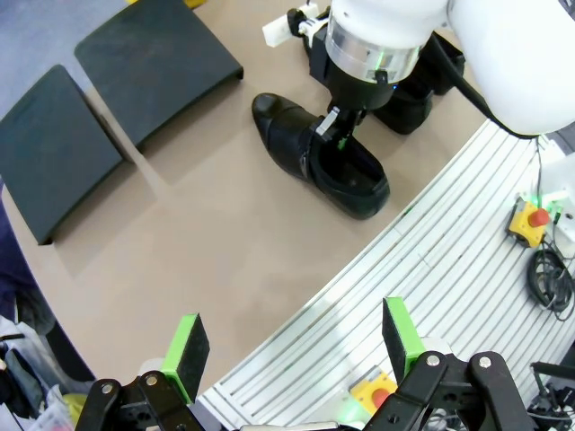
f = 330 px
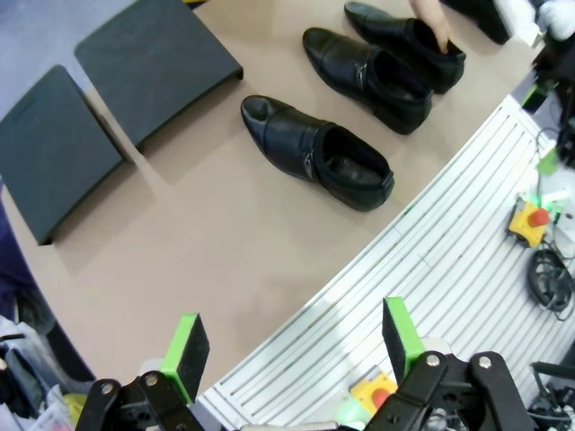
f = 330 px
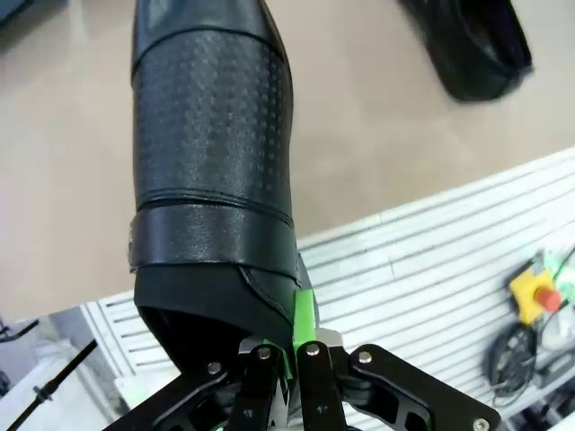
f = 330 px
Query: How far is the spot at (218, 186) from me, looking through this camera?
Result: The distance between the lens and the spot at (218, 186) is 11.2 centimeters.
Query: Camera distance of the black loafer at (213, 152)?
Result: The black loafer at (213, 152) lies at roughly 11.4 centimeters from the camera.
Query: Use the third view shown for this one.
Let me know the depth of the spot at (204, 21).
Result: The range from the camera to the spot at (204, 21) is 11.6 centimeters.
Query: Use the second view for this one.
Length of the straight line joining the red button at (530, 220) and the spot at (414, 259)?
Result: The distance separating the red button at (530, 220) and the spot at (414, 259) is roughly 28.1 centimeters.
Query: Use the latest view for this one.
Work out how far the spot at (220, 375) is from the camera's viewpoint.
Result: From the lens, the spot at (220, 375) is about 10.0 centimeters away.
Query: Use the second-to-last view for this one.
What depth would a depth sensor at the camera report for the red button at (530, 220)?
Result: In camera coordinates, the red button at (530, 220) has a depth of 56.8 centimeters.
